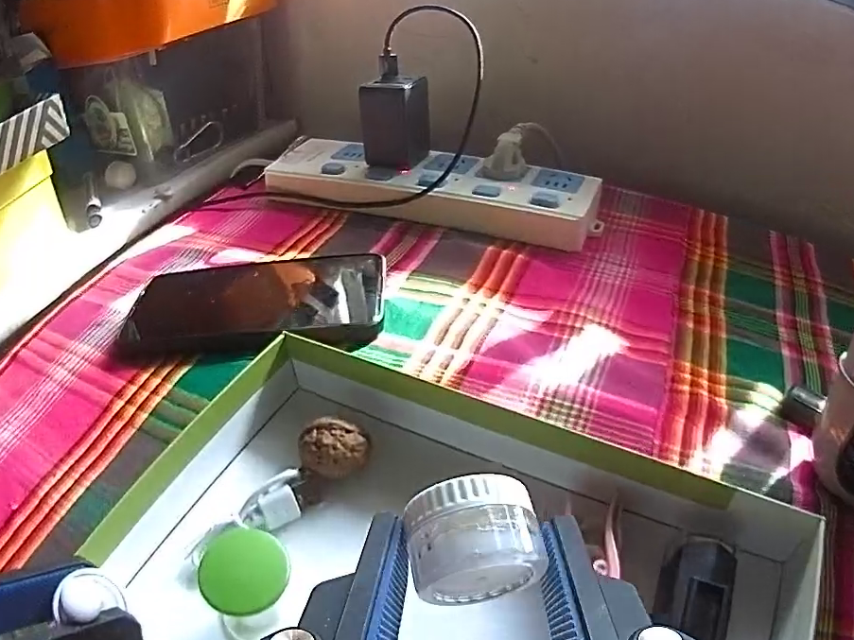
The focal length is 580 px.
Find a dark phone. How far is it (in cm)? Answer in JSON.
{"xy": [327, 300], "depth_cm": 31.4}
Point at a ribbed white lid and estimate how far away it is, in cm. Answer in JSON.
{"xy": [484, 487], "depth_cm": 11.1}
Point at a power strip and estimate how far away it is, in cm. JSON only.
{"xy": [553, 205], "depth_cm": 36.5}
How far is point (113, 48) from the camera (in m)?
0.37
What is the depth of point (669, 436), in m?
0.26
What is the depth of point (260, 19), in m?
0.49
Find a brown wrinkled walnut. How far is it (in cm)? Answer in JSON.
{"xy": [332, 444], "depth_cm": 22.5}
